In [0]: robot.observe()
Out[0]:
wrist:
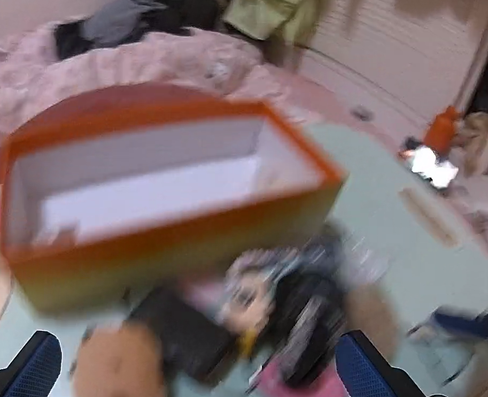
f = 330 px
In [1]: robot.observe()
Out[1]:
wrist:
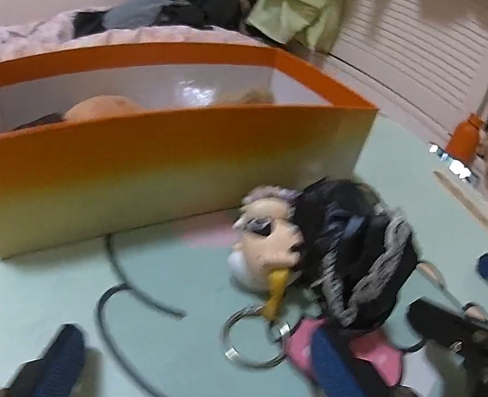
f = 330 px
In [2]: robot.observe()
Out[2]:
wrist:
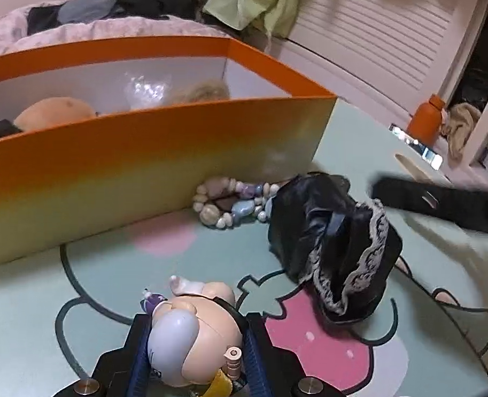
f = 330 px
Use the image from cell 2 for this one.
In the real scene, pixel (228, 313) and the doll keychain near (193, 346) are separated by 0.7 inches, point to point.
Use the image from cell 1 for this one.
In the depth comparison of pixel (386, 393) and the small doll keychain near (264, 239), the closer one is pixel (386, 393).
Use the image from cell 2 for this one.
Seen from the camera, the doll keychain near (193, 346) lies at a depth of 3.6 inches.
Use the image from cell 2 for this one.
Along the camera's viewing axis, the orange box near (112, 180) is 5.4 inches out.
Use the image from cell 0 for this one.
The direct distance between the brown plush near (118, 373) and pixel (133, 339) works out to 0.8 inches.
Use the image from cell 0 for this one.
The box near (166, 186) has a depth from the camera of 11.3 inches.
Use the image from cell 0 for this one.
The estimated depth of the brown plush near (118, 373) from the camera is 5.4 inches.
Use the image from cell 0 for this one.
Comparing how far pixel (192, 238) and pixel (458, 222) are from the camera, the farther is pixel (458, 222).
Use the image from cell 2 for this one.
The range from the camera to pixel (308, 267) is 5.7 inches.
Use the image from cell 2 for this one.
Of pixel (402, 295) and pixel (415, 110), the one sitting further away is pixel (415, 110).
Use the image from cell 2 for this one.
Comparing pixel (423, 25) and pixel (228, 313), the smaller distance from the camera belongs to pixel (228, 313).
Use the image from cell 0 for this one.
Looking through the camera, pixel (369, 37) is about 34.3 inches away.
